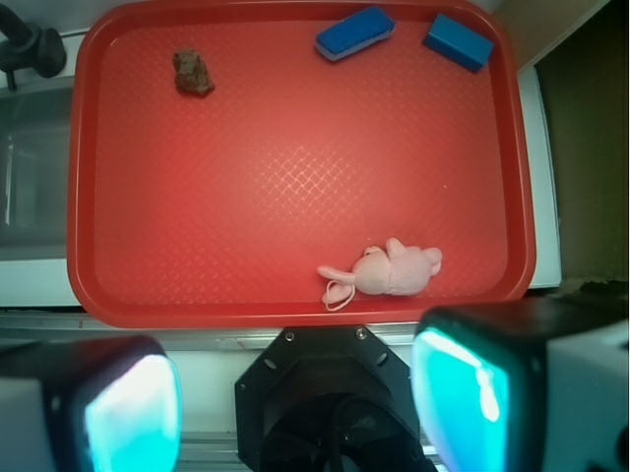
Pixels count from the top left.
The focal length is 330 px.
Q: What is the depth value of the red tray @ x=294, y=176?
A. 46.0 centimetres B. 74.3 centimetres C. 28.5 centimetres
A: C
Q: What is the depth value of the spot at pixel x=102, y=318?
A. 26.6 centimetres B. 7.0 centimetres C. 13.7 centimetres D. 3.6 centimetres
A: A
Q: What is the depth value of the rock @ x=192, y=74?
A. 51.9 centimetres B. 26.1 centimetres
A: B
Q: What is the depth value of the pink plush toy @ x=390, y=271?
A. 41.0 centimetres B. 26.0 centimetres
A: B
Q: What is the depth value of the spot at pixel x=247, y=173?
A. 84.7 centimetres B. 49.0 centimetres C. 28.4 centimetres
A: C
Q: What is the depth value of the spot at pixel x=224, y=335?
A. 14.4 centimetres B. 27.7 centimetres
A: B
